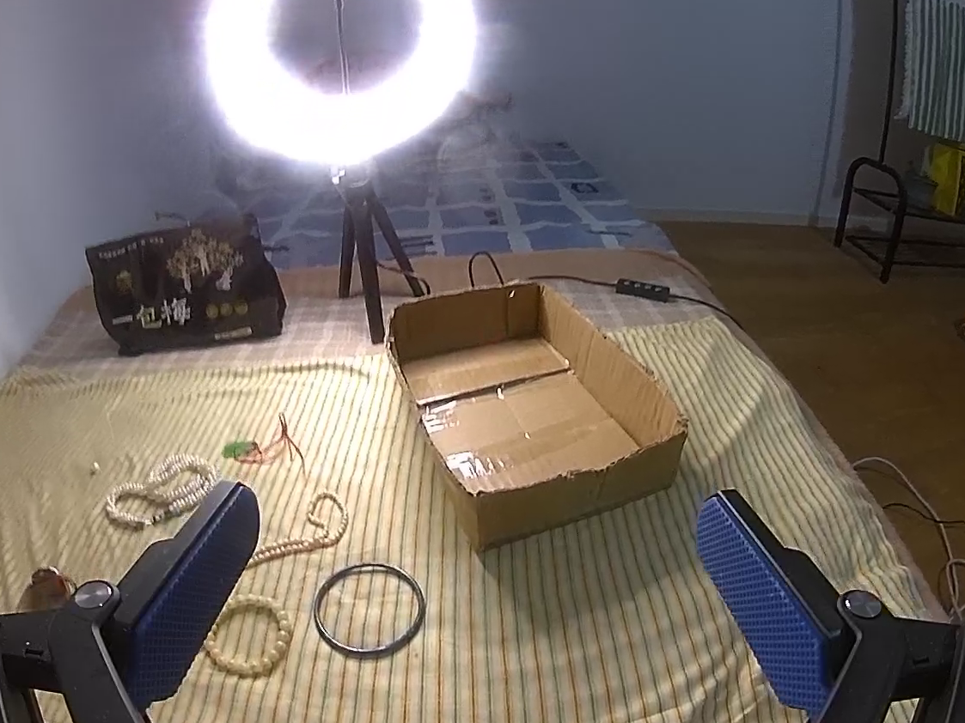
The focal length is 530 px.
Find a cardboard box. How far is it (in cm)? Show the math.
Location: (547, 426)
Opposite edges: (430, 438), (630, 356)
Span in the image = √((630 − 430)² + (438 − 356)²) = 216 px
Physical span ≈ 18.0 cm
Distance = focal length × physical span / span in the image = 530 × 18.0 / 216 = 44.2 cm
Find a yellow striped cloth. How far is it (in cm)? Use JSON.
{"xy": [581, 689], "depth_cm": 24.5}
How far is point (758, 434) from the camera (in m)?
0.417
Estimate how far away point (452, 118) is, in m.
1.246
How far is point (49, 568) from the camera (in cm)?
27.2
